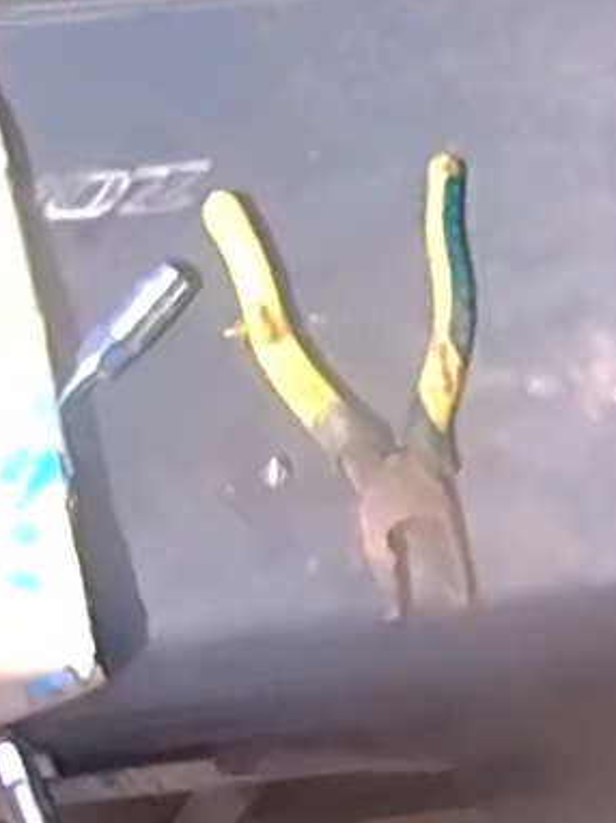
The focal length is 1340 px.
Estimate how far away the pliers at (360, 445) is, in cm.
51.2
